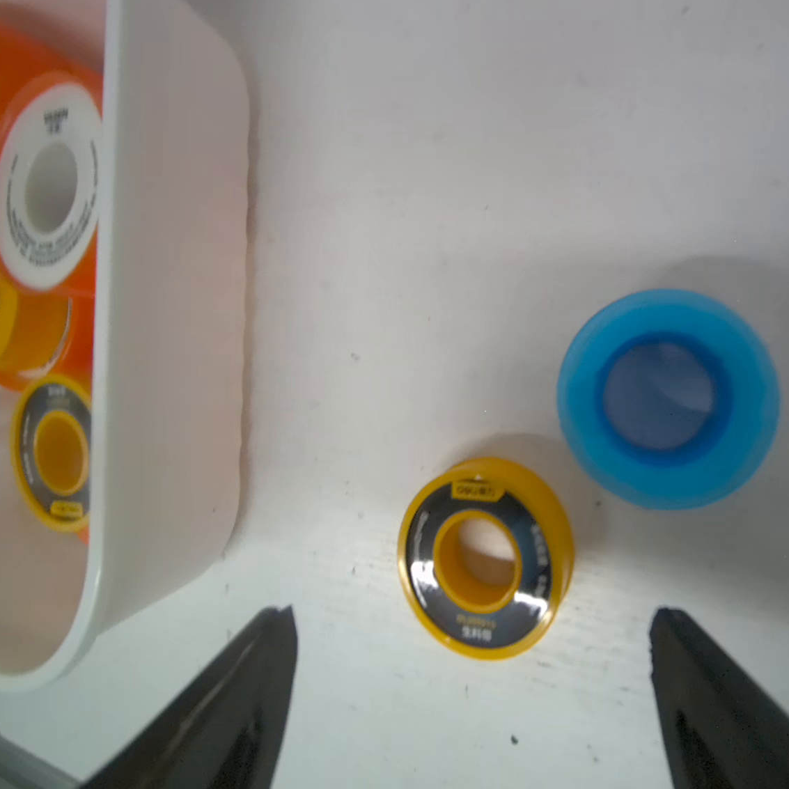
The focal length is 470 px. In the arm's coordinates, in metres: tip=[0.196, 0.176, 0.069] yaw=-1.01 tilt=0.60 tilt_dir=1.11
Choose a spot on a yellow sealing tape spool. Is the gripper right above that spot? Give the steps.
Yellow sealing tape spool: pixel (488, 619)
Going straight down, the gripper lands at: (519, 555)
Error right in the image ~ -0.009 m
Error up in the image ~ -0.019 m
Image right, in the arm's axes = (cos(yaw), sin(yaw)) = (cos(-1.01), sin(-1.01)) = (0.532, -0.847)
Image up, in the arm's axes = (-sin(yaw), cos(yaw)) = (0.847, 0.532)
Move = error right * image right + error up * image up = -0.009 * (0.532, -0.847) + (-0.019) * (0.847, 0.532) = (-0.021, -0.002) m
Goal = tip + move = (0.196, 0.176) + (-0.021, -0.002) = (0.175, 0.174) m
Distance to move = sqrt((-0.021)**2 + (-0.002)**2) = 0.021 m
Lined up (within 0.02 m)? 0.021 >= 0.02, so no
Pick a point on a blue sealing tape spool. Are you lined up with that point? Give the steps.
Blue sealing tape spool: pixel (669, 381)
Going straight down, the gripper lands at: (519, 555)
Error right in the image ~ 0.043 m
Error up in the image ~ 0.050 m
Image right, in the arm's axes = (cos(yaw), sin(yaw)) = (cos(-1.01), sin(-1.01)) = (0.532, -0.847)
Image up, in the arm's axes = (-sin(yaw), cos(yaw)) = (0.847, 0.532)
Move = error right * image right + error up * image up = 0.043 * (0.532, -0.847) + 0.050 * (0.847, 0.532) = (0.065, -0.010) m
Goal = tip + move = (0.196, 0.176) + (0.065, -0.010) = (0.261, 0.166) m
Distance to move = sqrt(0.065**2 + (-0.010)**2) = 0.066 m
Lined up (within 0.02 m)? 0.066 >= 0.02, so no
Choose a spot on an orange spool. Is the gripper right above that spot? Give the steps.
Orange spool: pixel (42, 166)
Going straight down, the gripper lands at: (519, 555)
Error right in the image ~ -0.168 m
Error up in the image ~ 0.120 m
Image right, in the arm's axes = (cos(yaw), sin(yaw)) = (cos(-1.01), sin(-1.01)) = (0.532, -0.847)
Image up, in the arm's axes = (-sin(yaw), cos(yaw)) = (0.847, 0.532)
Move = error right * image right + error up * image up = -0.168 * (0.532, -0.847) + 0.120 * (0.847, 0.532) = (0.012, 0.206) m
Goal = tip + move = (0.196, 0.176) + (0.012, 0.206) = (0.208, 0.382) m
Distance to move = sqrt(0.012**2 + 0.206**2) = 0.206 m
Lined up (within 0.02 m)? 0.206 >= 0.02, so no
